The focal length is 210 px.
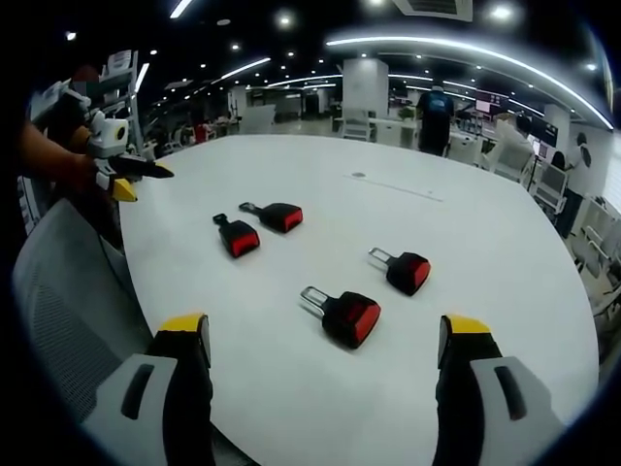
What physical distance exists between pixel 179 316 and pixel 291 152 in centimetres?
83.7

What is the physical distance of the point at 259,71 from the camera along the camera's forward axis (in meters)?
4.995

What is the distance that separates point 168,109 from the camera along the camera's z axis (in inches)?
156.97

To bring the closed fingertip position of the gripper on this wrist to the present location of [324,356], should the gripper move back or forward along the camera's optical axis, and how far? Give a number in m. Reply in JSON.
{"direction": "forward", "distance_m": 0.054}

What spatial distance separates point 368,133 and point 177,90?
5.767m

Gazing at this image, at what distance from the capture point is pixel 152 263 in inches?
11.56

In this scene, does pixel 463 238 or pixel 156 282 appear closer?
pixel 156 282

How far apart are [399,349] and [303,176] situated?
1.764ft

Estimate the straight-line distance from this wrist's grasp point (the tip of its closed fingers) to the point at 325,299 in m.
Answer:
0.114

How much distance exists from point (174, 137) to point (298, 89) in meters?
3.891

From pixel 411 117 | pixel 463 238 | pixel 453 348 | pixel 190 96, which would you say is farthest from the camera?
pixel 190 96

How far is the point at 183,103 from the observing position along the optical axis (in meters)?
4.248

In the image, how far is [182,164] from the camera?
3.210 ft

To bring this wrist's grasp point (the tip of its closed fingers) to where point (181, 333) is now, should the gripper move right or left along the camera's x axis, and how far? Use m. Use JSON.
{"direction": "left", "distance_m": 0.069}

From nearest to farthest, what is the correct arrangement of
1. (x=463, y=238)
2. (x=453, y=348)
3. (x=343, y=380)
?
(x=453, y=348), (x=343, y=380), (x=463, y=238)

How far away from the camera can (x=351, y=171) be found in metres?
0.637

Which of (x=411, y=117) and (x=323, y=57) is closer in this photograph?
(x=411, y=117)

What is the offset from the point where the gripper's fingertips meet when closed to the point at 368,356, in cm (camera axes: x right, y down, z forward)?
(4.7, 6.7, 5.0)

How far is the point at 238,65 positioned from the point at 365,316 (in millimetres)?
6987

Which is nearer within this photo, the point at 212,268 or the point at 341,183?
the point at 212,268

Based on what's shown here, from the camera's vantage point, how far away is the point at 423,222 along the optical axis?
1.237ft

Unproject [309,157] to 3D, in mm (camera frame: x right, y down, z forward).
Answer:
(-35, -295, 802)

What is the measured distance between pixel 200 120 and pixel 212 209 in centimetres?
633.1

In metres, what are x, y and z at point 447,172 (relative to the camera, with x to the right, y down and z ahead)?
(0.513, -0.228, 0.672)

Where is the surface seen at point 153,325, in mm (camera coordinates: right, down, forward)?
(-223, 130, 190)

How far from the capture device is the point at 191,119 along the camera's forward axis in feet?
15.201

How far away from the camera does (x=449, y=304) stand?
0.215 metres
